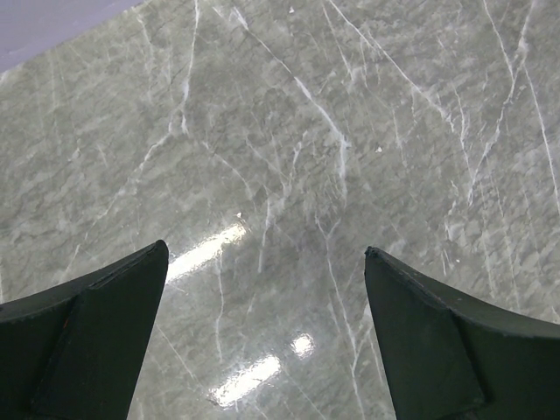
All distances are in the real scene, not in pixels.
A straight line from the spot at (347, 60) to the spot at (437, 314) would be 38.5 cm long.
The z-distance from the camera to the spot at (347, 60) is 40.5 cm.
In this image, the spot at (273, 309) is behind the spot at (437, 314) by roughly 29.4 cm.
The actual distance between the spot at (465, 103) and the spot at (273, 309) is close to 33.4 cm.
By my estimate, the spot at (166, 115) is 38.6 cm from the camera.
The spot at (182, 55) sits 39.3 cm from the camera.
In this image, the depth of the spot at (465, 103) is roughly 41.1 cm.
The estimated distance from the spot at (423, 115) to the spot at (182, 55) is 29.1 cm.
